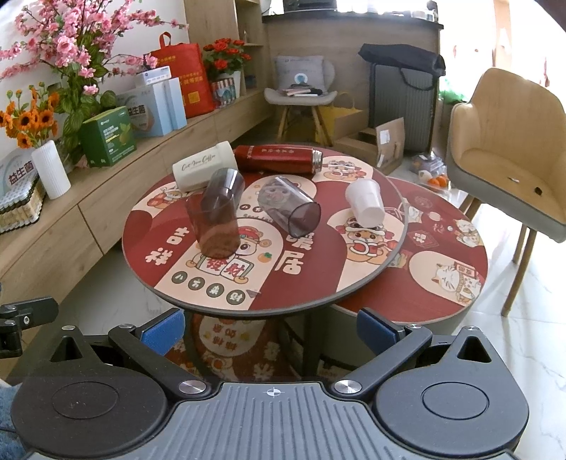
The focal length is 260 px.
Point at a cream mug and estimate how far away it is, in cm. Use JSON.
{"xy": [205, 170], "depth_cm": 52.0}
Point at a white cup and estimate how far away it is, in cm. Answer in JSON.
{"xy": [366, 203], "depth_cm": 39.2}
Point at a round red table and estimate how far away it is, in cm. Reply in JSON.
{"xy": [311, 283], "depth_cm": 34.0}
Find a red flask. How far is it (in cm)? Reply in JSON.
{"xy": [279, 157], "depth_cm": 55.3}
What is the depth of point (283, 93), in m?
1.463
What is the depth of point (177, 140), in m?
1.031
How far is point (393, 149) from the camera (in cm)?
138.7
